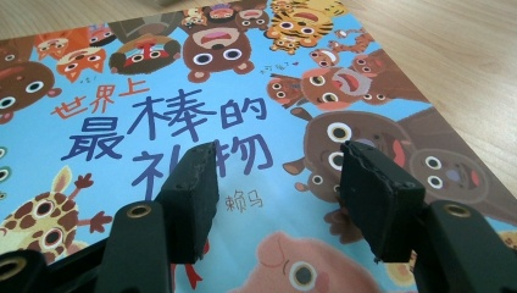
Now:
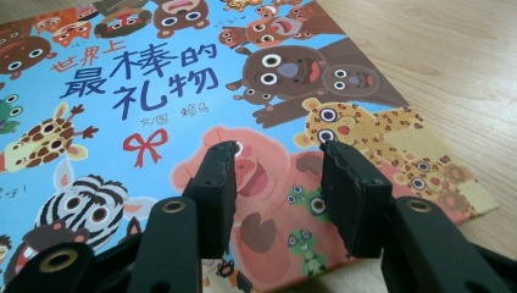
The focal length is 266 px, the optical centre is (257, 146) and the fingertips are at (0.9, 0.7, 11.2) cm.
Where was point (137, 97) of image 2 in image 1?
[164, 170]
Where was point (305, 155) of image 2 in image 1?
out of view
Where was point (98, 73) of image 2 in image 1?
[112, 126]
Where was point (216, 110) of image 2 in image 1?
[273, 205]
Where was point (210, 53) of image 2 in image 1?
[258, 111]
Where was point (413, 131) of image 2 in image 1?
out of view
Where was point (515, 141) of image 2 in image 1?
out of view
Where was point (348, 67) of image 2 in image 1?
[441, 154]
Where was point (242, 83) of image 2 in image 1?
[304, 164]
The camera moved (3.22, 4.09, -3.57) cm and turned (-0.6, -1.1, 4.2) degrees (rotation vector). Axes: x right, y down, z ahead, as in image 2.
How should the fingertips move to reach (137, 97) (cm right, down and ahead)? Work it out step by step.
Same point in image 1: (164, 170)
Lens distortion: small
Without the rotation = (164, 170) rotated by (0.6, 1.1, -4.2) degrees = (172, 174)
Parallax in y = 174 - 97 = 77 px
Pixels from centre = 174 - 146 = 28 px
Depth = (focal length × move down - pixels from centre × move ahead) / parallax = (266 × 4.09 - 28 × (-3.57)) / 77 = (1087.94 - (-99.96)) / 77 = 1187.9 / 77 = 15.4 cm
Right of the camera = (x - centre x) × depth / focal length = (137 - 257) × 15.4 / 266 = -6.9 cm
Down from the camera = (y - centre y) × depth / focal length = (97 - 146) × 15.4 / 266 = -2.8 cm
From the fingertips = (right, down, depth) - fingertips = (-6.9, -2.8, 15.4) - (0.9, 0.7, 11.2) = (-7.8, -3.5, 4.2) cm
Between the fingers? no
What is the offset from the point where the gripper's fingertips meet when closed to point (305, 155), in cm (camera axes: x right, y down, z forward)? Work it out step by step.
Same point in image 1: out of view, so can't triangulate
Depth ≈ 12.0 cm
Right of the camera = (x - centre x) × depth / focal length = (305 - 257) × 12.0 / 266 = 2.2 cm
Down from the camera = (y - centre y) × depth / focal length = (155 - 146) × 12.0 / 266 = 0.4 cm
From the fingertips = (right, down, depth) - fingertips = (2.2, 0.4, 12.0) - (0.9, 0.7, 11.2) = (1.3, -0.3, 0.8) cm
Between the fingers? maybe
